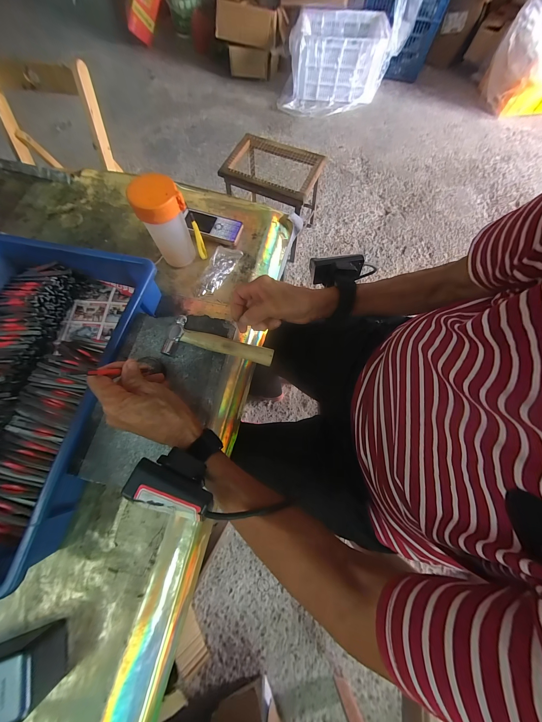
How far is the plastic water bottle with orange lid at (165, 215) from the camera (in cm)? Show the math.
Endpoints: (140, 175), (192, 262)
Real size ≈ 17.0 cm
Size in the image = √((192 - 140)² + (262 - 175)²) = 101 px
Focal length ≈ 240 px
Depth = focal length × real size / size in the image = 240 × 17.0 / 101 = 40.4 cm
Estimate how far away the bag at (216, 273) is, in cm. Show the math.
Endpoints: (230, 248), (204, 296)
Real size ≈ 10.3 cm
Size in the image = √((230 - 204)² + (296 - 248)²) = 55 px
Depth = focal length × real size / size in the image = 240 × 10.3 / 55 = 44.9 cm
